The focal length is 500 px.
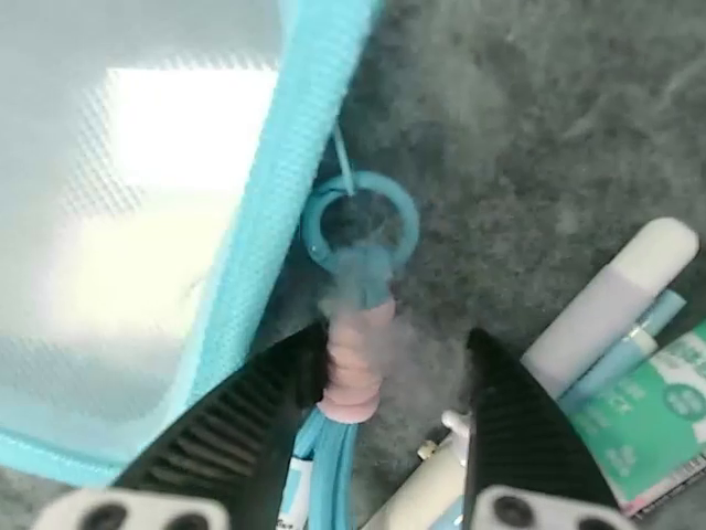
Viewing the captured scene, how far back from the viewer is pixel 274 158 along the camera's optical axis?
103 mm

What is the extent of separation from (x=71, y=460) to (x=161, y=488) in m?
0.085

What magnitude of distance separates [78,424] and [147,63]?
100 mm

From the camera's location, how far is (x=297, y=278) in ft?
0.408

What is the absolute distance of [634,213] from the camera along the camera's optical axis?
0.113 metres

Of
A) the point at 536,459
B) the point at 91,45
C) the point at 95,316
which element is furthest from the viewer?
the point at 95,316

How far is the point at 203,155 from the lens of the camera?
0.114m

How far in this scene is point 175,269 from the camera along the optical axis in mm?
124

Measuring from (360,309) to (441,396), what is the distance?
0.107 feet

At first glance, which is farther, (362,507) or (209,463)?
(362,507)

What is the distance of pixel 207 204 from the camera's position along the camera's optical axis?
0.388ft

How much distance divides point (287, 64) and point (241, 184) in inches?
1.22

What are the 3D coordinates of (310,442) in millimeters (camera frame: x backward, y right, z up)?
(-137, -14, -49)

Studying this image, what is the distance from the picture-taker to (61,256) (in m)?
0.124

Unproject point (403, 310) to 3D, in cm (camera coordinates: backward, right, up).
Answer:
(-12.4, 1.0, -1.1)

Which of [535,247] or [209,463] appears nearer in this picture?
[209,463]

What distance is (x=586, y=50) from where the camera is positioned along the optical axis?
0.103 metres

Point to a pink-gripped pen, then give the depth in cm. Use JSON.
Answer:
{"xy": [354, 375], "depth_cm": 12.9}
